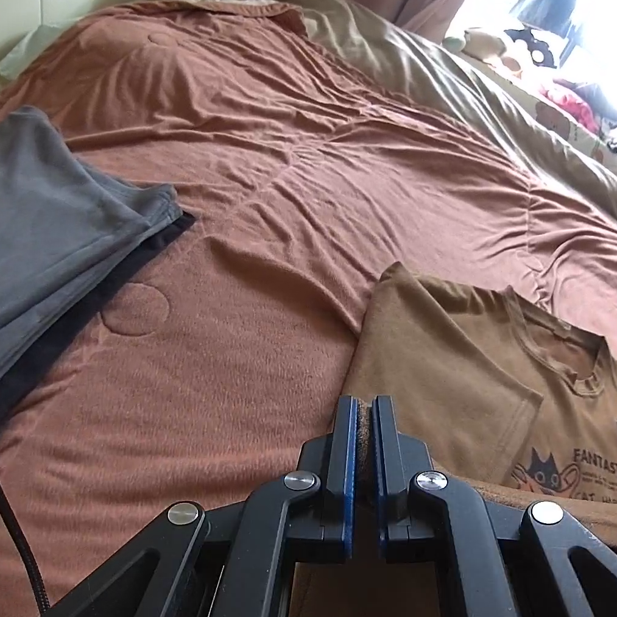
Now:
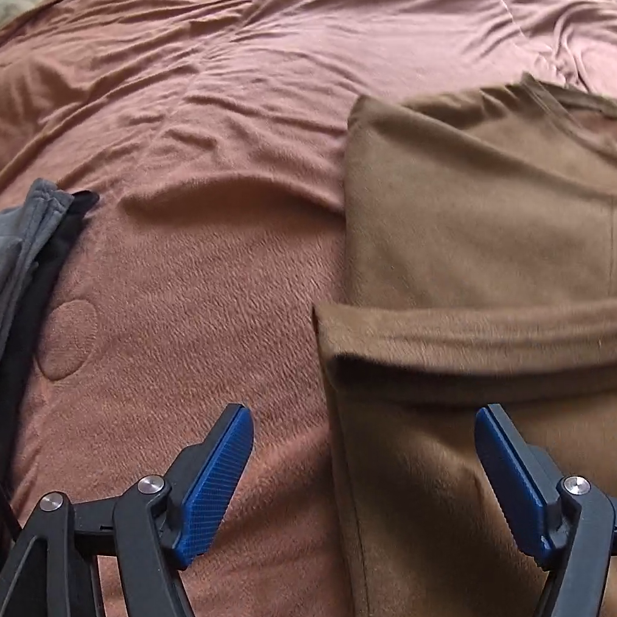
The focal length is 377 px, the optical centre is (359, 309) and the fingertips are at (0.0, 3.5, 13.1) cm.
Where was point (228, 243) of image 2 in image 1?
[281, 316]
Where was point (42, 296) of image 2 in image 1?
[131, 269]
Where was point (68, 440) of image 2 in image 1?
[112, 377]
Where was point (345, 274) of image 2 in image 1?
[349, 371]
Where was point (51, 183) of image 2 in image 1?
[173, 192]
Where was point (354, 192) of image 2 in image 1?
[371, 326]
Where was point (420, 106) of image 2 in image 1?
[429, 285]
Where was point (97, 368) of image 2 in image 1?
[158, 344]
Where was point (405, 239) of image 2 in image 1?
[389, 367]
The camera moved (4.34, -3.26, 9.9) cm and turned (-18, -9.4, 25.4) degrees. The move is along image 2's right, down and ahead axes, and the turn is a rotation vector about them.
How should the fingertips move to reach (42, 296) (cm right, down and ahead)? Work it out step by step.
Match in image 1: (131, 269)
Lens distortion: too large to triangulate
Depth ≈ 16.8 cm
Right of the camera ≈ -19.2 cm
Down from the camera ≈ -0.8 cm
Offset = (right, down, depth) - fingertips = (-19.2, -0.8, 16.8) - (0.0, 3.5, 13.1) = (-19.2, -4.3, 3.7) cm
Between the fingers? no
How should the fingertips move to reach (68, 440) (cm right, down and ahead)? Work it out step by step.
Match in image 1: (112, 377)
Lens distortion: too large to triangulate
Depth ≈ 14.0 cm
Right of the camera ≈ -14.8 cm
Down from the camera ≈ 6.6 cm
Offset = (right, down, depth) - fingertips = (-14.8, 6.6, 14.0) - (0.0, 3.5, 13.1) = (-14.8, 3.1, 0.9) cm
Between the fingers? no
